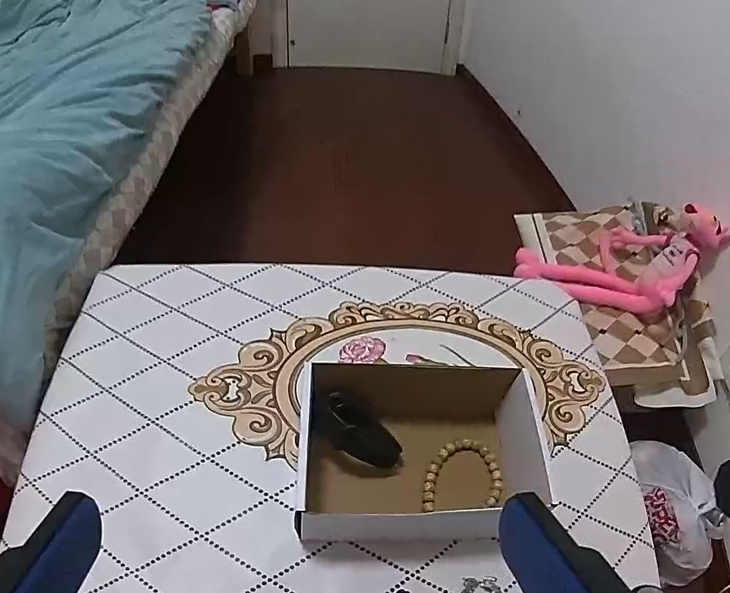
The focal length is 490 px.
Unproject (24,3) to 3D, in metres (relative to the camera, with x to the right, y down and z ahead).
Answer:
(-1.157, -1.130, 1.203)

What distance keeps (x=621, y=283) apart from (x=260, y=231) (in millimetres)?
911

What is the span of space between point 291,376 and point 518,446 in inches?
8.25

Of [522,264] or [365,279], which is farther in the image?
[522,264]

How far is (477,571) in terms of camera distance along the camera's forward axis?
0.32 metres

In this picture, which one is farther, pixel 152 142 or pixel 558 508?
pixel 152 142

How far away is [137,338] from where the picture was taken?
0.45m

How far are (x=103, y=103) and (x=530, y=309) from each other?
646 millimetres

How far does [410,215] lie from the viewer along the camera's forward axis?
1.41m

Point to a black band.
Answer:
(361, 430)

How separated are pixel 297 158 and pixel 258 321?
3.999 feet

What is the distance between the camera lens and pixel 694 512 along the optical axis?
63.2 cm

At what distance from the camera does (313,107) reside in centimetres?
190.9

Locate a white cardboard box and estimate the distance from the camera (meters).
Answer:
[402, 522], 0.295 meters

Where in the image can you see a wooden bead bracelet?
(460, 473)

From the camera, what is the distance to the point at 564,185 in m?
1.48

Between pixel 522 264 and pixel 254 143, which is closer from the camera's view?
pixel 522 264

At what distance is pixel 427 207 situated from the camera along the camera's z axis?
146.0 centimetres

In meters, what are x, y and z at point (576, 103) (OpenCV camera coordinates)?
(0.673, -0.614, 1.344)

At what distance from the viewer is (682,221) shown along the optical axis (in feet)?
2.72
